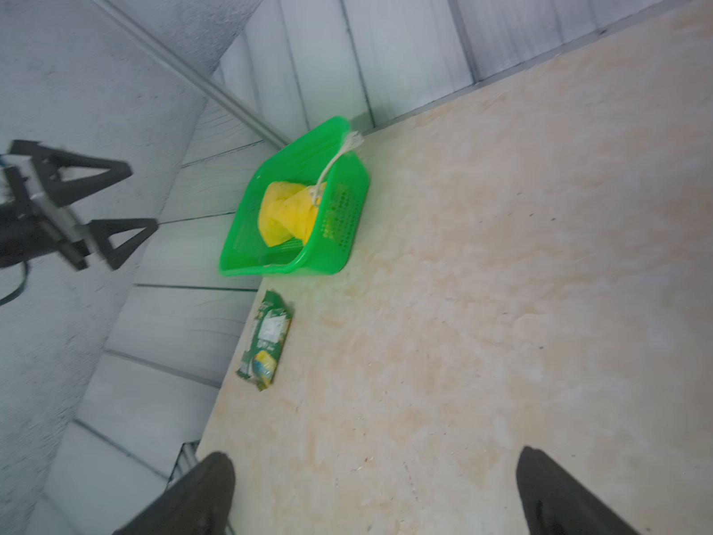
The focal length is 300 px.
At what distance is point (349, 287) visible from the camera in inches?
18.82

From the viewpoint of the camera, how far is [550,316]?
0.845 feet

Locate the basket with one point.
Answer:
[278,268]

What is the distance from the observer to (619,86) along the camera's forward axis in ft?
0.935

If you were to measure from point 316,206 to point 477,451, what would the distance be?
1.192ft

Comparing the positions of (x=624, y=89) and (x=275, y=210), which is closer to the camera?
(x=624, y=89)

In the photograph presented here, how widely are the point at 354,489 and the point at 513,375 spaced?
224mm

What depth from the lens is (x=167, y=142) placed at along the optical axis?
2.541ft

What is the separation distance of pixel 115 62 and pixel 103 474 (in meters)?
0.821

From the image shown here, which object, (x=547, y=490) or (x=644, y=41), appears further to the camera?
(x=644, y=41)

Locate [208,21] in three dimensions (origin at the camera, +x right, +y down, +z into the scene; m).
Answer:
(-0.285, -0.446, 0.623)

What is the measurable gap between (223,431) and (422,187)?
1.884 feet

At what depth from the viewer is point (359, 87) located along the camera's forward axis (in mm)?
569

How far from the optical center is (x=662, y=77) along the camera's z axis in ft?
0.850

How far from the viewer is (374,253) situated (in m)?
0.462

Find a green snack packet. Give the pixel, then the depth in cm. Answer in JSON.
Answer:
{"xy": [264, 345], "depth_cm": 55.8}

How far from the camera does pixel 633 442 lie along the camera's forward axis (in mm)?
191

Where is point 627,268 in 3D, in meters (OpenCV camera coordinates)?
(0.221, 0.001, 0.228)

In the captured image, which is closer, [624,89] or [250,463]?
[624,89]
